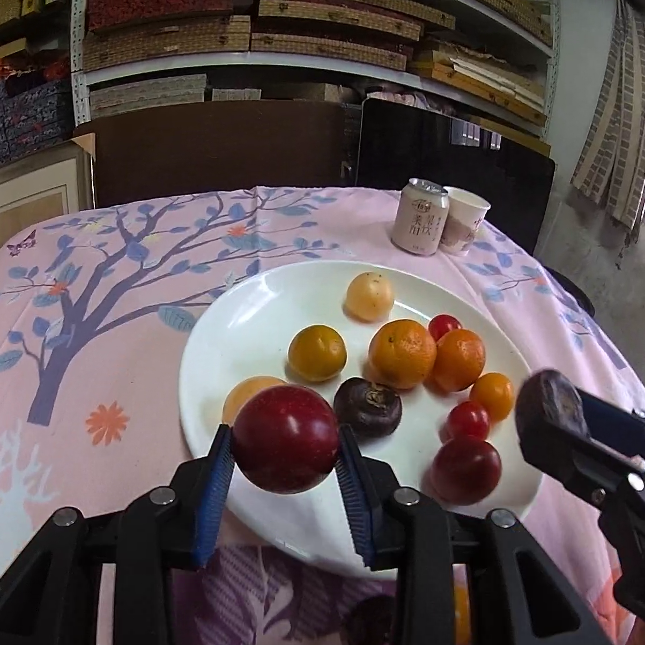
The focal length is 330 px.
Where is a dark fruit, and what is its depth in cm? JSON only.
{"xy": [367, 406], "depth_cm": 18.6}
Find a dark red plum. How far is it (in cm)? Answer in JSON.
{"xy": [287, 438], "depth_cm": 10.0}
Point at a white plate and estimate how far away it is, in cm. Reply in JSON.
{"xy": [229, 343], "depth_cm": 22.4}
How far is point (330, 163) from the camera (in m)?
0.976
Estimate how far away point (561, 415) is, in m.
0.085
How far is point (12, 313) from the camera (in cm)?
26.6
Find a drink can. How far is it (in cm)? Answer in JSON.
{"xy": [420, 223], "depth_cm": 35.9}
